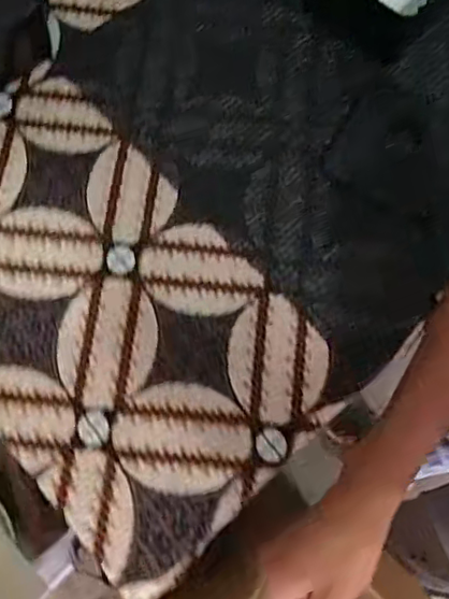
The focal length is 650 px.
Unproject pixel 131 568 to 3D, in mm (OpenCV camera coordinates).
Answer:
(-72, 208, 519)

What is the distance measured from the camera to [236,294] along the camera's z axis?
590mm

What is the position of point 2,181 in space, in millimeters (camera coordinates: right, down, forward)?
(-212, -113, 612)

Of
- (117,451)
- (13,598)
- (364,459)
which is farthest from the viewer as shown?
(13,598)

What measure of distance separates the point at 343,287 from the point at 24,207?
1.007 feet

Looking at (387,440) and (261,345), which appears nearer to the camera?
(387,440)

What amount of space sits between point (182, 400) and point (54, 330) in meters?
0.13

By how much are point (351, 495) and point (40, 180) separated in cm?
39.6

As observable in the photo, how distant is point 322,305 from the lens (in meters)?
0.59

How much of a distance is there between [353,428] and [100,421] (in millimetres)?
213

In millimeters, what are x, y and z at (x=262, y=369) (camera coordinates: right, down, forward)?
(33, 60, 573)

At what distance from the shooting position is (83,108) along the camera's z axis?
0.65m

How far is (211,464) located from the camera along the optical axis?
21.39 inches

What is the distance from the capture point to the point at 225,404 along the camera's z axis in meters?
0.56

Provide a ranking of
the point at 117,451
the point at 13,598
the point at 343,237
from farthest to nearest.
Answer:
the point at 13,598, the point at 343,237, the point at 117,451

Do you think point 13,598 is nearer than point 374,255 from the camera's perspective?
No

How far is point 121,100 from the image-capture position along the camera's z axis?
650 mm

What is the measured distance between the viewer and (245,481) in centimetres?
54.4

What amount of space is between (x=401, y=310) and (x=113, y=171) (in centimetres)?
29.8

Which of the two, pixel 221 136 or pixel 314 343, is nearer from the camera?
pixel 314 343

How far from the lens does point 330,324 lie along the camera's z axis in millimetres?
585

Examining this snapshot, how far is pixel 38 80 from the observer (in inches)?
25.61

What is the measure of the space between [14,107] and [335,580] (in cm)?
51.3
